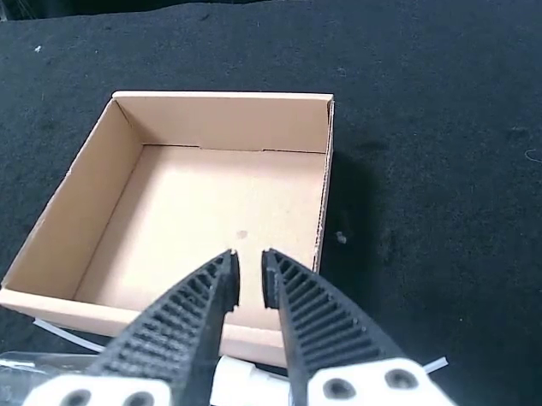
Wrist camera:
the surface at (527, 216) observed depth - 22.4 centimetres
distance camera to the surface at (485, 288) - 20.8 centimetres
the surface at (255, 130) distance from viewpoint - 25.7 centimetres
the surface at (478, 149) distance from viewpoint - 25.1 centimetres
